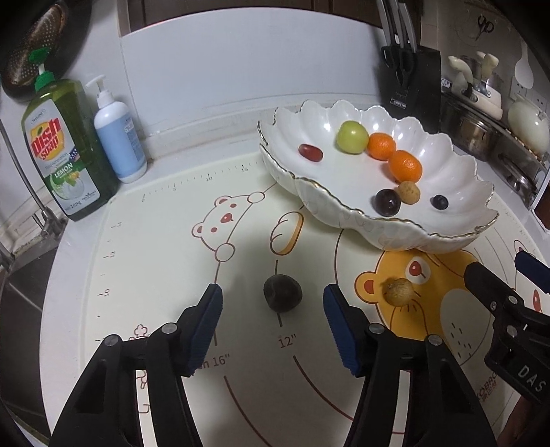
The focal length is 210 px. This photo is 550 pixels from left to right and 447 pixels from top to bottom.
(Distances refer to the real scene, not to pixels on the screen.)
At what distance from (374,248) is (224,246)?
0.14 meters

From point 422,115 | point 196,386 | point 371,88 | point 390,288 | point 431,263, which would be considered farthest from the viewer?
point 371,88

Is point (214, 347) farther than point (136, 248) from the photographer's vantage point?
No

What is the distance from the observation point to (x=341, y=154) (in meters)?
0.28

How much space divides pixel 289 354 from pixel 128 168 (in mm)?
331

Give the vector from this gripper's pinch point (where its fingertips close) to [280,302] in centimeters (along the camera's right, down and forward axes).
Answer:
(0.6, 1.0, 0.4)

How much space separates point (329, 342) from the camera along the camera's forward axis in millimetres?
131

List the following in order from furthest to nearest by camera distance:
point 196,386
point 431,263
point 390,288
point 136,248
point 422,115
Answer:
point 422,115
point 136,248
point 431,263
point 390,288
point 196,386

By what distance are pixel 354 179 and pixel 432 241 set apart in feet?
0.47

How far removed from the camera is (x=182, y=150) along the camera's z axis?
33.6 cm

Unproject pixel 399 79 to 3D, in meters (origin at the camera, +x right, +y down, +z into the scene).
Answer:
(0.264, -0.319, 0.289)

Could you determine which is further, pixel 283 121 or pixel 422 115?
pixel 422 115

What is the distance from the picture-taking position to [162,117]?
0.29 metres

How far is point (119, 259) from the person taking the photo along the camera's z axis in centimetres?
18.5

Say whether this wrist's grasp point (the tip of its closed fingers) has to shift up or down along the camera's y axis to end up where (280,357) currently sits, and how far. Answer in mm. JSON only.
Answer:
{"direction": "down", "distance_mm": 50}

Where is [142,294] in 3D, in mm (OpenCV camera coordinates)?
(-117, 55, 159)

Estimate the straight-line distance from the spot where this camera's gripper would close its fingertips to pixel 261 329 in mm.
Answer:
36

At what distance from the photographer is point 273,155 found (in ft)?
0.65

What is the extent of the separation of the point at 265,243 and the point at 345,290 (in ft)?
0.27

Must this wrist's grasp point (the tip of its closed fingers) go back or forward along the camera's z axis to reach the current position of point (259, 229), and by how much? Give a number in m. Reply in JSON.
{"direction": "forward", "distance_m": 0.072}

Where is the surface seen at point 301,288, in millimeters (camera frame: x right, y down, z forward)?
(23, 43, 161)

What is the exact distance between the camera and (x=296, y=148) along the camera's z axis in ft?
0.84

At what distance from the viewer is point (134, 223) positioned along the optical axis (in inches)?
8.66

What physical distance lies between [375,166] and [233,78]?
0.28 m

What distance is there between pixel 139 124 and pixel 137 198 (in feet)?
0.49

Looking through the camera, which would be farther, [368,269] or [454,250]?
[368,269]

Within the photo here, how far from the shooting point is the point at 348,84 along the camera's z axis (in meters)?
0.36
